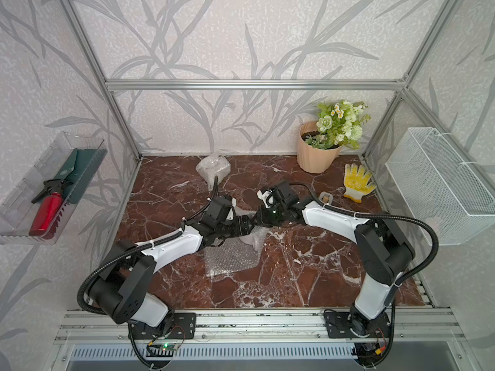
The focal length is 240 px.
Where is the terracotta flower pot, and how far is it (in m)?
(307, 154), 1.051 m
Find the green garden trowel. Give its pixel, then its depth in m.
(80, 167), 0.740 m
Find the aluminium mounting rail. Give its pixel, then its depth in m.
(292, 326), 0.765 m
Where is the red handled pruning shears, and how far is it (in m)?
(49, 201), 0.621 m
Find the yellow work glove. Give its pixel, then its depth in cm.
(355, 182), 111.4 cm
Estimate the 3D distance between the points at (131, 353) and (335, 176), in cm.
103.9
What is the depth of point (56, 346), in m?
0.725
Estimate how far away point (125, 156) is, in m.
1.177
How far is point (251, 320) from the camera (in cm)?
77.1
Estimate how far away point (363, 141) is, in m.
1.208
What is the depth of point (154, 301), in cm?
58.1
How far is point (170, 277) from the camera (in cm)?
85.2
